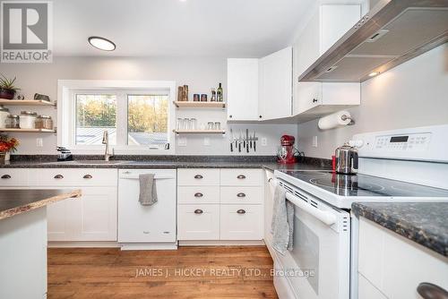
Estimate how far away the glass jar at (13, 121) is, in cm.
260.9
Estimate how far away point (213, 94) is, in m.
2.61
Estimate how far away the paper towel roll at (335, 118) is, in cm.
168.9
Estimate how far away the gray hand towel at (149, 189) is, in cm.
210.9
